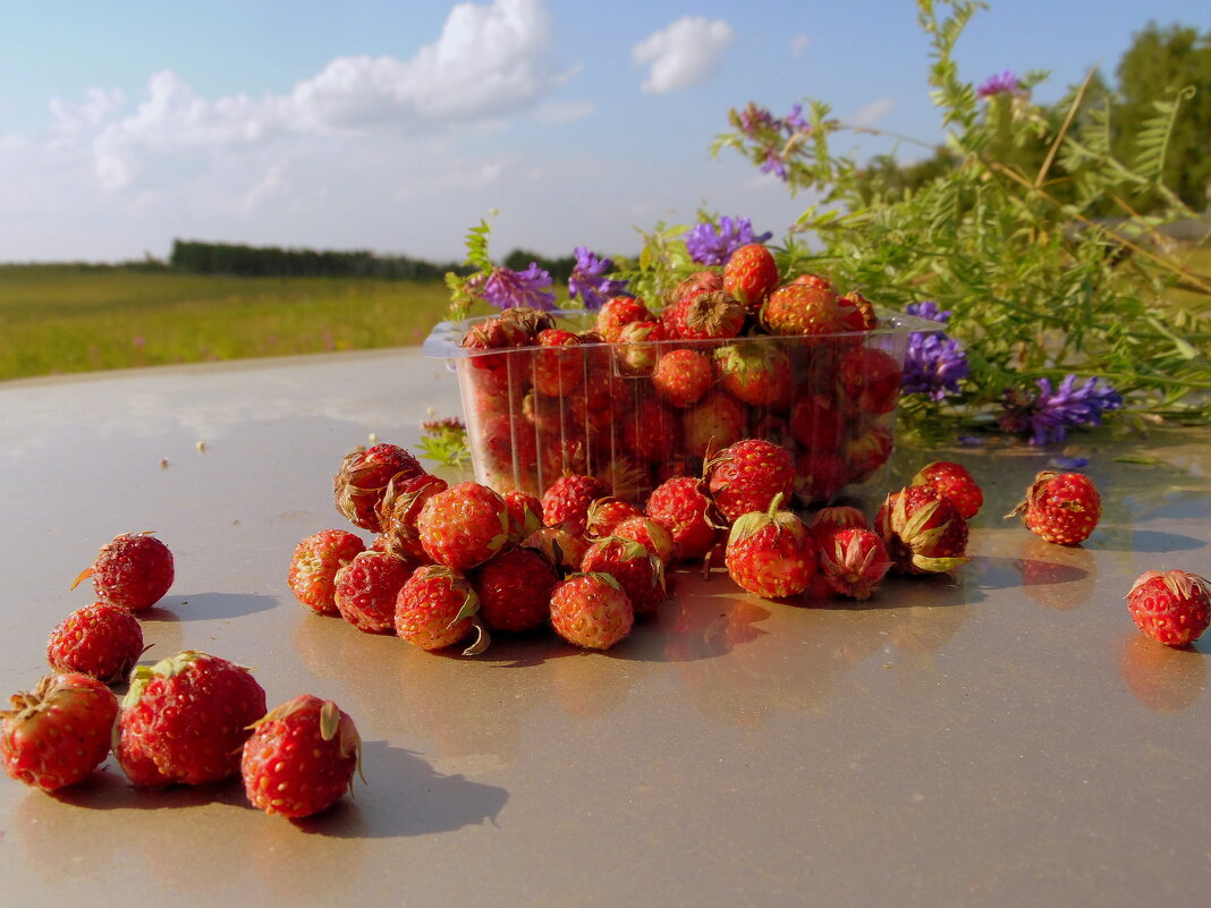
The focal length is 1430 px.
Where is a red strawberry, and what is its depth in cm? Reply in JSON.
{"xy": [187, 720], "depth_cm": 18.4}
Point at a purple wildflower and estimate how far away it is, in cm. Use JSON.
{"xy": [1057, 408], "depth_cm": 33.5}
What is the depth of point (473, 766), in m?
0.189
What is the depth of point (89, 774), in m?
0.189
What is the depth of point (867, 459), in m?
0.281
